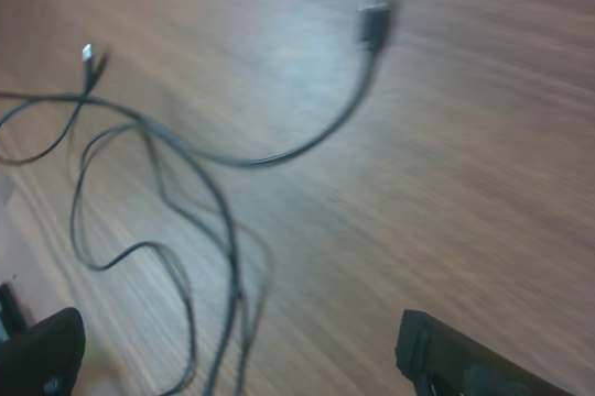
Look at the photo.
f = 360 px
approach-axis distance from the jaw tips to the small plug @ (371, 39) = 165 millimetres.
wrist-cam TCP alignment to the small plug @ (371, 39) = 75 millimetres right / 69 millimetres up.
